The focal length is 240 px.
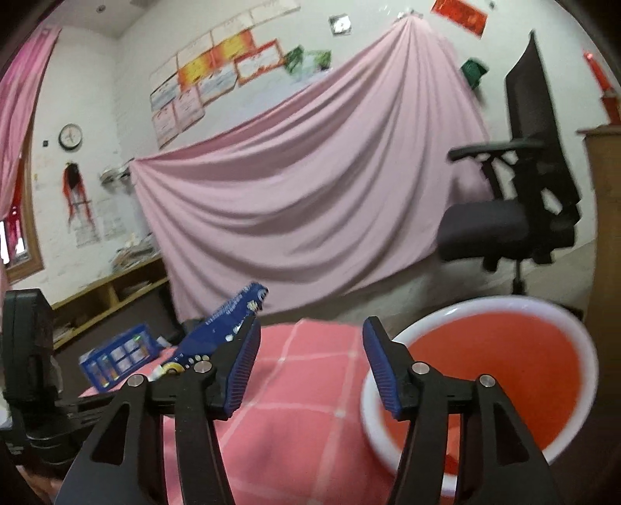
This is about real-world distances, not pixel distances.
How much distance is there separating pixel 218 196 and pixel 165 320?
3.186ft

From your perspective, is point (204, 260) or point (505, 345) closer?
point (505, 345)

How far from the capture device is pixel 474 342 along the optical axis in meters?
0.269

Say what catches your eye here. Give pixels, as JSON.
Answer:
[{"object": "round clock", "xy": [71, 136]}]

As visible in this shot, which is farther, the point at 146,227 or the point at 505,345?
the point at 146,227

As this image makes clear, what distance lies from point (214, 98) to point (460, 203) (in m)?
1.353

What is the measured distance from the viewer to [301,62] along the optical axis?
34.84 inches

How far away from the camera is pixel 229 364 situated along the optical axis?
0.080 m

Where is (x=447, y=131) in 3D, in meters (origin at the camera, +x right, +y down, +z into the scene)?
(0.605, -0.554, 0.796)

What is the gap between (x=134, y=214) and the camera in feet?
4.382

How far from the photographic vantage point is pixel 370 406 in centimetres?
20.1

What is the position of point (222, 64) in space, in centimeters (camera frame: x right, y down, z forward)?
(-48.4, -110.5, 94.9)

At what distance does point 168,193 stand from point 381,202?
1.121 metres

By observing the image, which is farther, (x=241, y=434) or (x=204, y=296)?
(x=204, y=296)

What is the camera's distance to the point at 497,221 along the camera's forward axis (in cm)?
46.3

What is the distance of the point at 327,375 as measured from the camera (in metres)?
0.255

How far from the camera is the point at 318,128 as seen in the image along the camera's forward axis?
3.069ft

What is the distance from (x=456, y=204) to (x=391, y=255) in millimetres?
369
